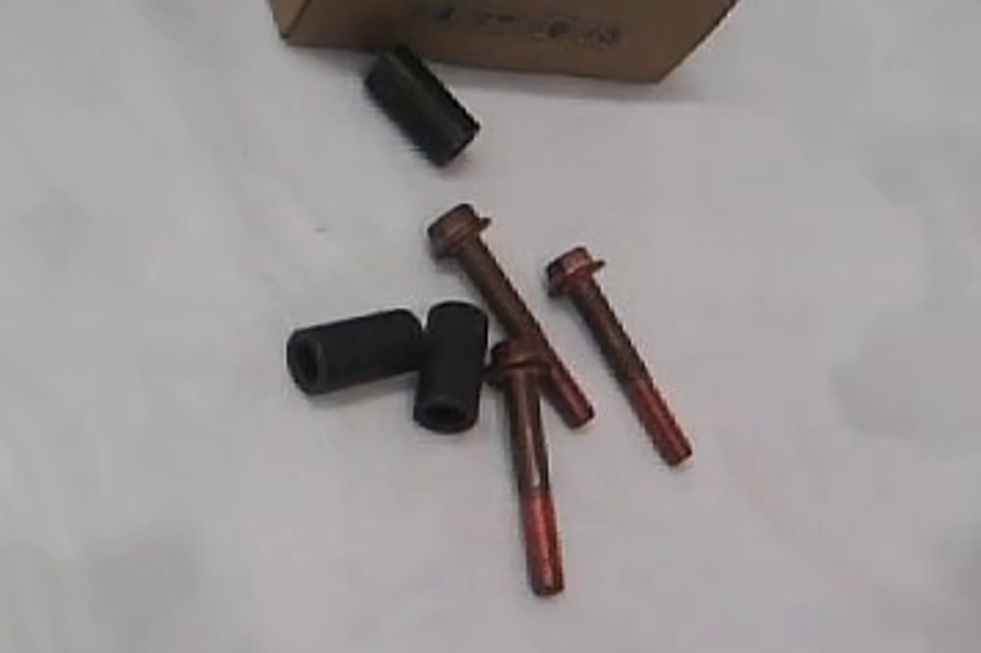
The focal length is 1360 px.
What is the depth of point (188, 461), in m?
0.332
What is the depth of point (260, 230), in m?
0.371
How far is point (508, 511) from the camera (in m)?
0.382
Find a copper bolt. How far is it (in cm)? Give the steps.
Position in the image: (574, 268)
Opposite edges: (564, 254), (667, 464)
Apparent size = sqrt((667 - 564)^2 + (464 - 254)^2) = 234 px
Actual size ≈ 7.2 cm
Distance = focal length * actual size / apparent size = 1360 * 7.2 / 234 = 41.8 cm
